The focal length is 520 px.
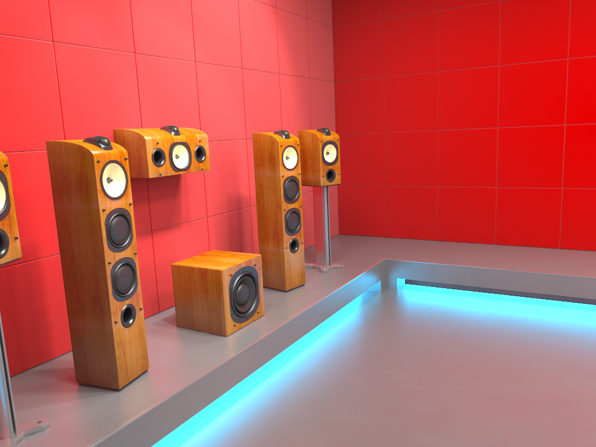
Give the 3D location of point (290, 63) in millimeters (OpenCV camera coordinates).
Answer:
(-65, -1322, 4256)

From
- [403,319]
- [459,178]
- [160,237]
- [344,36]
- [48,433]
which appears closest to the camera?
[48,433]

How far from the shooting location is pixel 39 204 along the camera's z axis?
2403 millimetres

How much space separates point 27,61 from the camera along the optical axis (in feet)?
7.62

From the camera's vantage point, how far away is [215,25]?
11.2 feet

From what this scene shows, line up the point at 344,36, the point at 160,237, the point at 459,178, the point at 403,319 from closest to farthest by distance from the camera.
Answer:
the point at 160,237
the point at 403,319
the point at 459,178
the point at 344,36

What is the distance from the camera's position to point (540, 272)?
3.59m

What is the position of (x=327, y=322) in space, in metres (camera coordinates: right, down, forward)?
(0.20, 0.68, 3.51)

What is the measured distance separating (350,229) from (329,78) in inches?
57.9

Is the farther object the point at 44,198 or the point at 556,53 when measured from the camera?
the point at 556,53

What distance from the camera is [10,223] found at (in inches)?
69.1

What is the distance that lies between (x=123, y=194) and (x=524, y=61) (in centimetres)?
342

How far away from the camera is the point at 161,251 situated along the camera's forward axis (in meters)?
3.10

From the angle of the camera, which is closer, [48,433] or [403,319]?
[48,433]

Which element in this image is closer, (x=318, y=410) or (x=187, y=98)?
(x=318, y=410)

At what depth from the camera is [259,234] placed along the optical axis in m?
3.46

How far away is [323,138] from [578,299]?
2147 mm

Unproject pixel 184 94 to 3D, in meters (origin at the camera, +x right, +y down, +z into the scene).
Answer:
(-0.71, -0.80, 3.20)

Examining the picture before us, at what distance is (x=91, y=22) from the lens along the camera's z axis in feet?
8.52

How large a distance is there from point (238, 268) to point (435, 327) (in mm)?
1414

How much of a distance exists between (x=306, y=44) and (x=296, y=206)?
1795 millimetres

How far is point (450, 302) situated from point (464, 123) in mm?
1604

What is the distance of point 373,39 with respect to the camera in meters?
4.71
